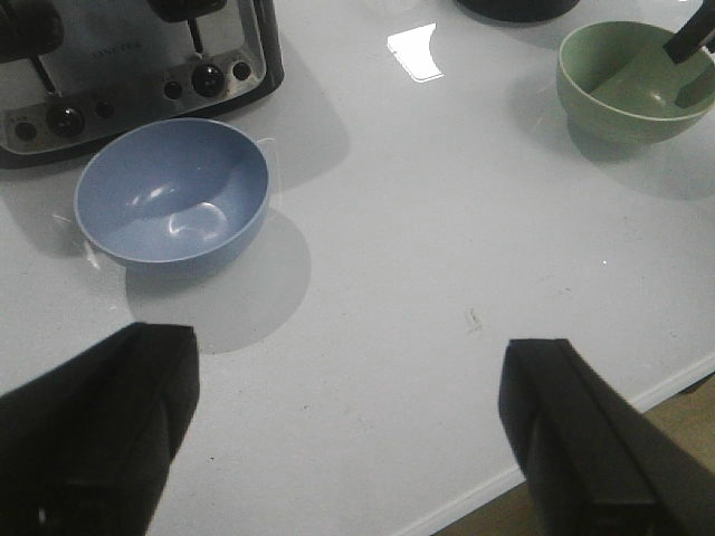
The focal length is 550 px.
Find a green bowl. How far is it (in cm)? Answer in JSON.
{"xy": [599, 49], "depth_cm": 49.7}
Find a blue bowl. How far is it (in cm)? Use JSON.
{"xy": [172, 198], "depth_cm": 43.7}
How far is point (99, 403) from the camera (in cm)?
8.3
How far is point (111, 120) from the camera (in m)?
0.445
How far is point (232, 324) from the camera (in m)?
0.383
